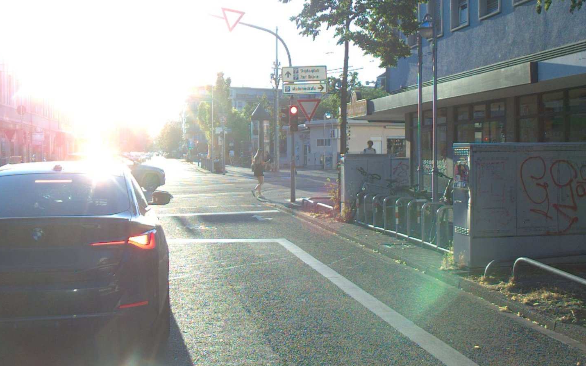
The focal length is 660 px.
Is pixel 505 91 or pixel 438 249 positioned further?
pixel 505 91

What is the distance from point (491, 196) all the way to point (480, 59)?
35.2 ft

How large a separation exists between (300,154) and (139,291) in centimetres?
6321

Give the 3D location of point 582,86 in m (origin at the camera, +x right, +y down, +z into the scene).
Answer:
(6.27, -2.00, 14.50)

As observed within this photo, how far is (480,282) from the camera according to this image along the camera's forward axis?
26.4ft

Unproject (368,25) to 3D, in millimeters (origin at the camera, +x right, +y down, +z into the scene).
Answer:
(1861, -3705, 16325)

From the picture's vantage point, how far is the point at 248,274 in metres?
8.73

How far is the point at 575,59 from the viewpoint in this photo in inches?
481

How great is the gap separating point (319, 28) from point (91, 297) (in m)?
12.3

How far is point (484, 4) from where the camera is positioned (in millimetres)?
18630

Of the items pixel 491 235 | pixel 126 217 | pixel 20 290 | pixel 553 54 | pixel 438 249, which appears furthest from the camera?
pixel 553 54

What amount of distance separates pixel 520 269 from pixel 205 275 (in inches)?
164

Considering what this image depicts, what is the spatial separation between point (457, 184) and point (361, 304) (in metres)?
2.77

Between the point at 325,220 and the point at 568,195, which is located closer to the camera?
the point at 568,195

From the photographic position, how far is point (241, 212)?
18.3m

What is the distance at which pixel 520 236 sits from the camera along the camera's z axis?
29.8 feet

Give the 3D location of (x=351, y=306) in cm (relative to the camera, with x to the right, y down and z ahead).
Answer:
(61, 122, 693)

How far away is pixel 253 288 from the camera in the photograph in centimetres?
780

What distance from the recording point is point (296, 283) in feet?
26.9

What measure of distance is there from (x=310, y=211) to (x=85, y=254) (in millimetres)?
13828

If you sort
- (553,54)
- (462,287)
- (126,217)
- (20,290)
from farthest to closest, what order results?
(553,54), (462,287), (126,217), (20,290)

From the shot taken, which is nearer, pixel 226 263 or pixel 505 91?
pixel 226 263

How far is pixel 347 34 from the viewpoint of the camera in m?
15.8
